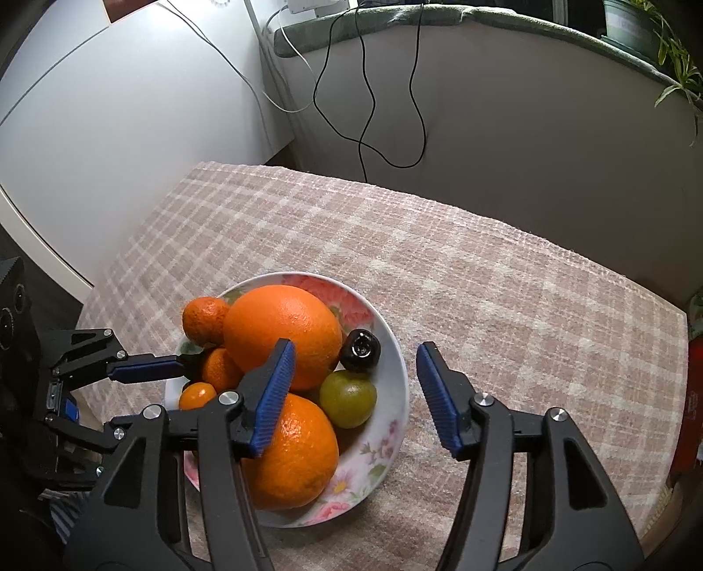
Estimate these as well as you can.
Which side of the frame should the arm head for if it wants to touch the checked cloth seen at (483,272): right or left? right
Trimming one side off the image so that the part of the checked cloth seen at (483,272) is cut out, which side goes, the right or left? right
